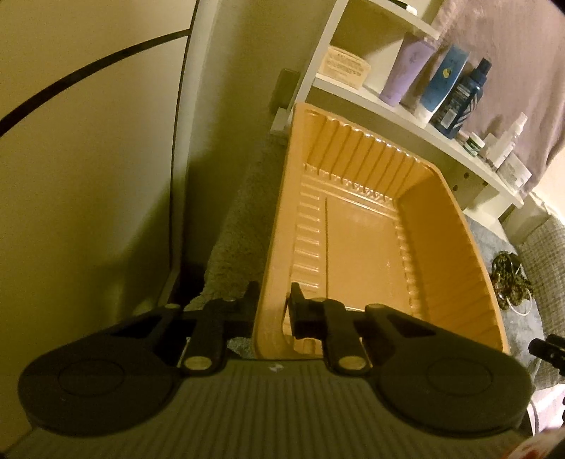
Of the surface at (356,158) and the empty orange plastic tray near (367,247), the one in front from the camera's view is the empty orange plastic tray near (367,247).
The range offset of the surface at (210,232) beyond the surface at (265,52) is 31.8 cm.
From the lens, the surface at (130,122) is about 24.8 cm away.
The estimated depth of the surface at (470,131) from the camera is 34.9 cm.
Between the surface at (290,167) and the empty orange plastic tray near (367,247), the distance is 12.1 cm.
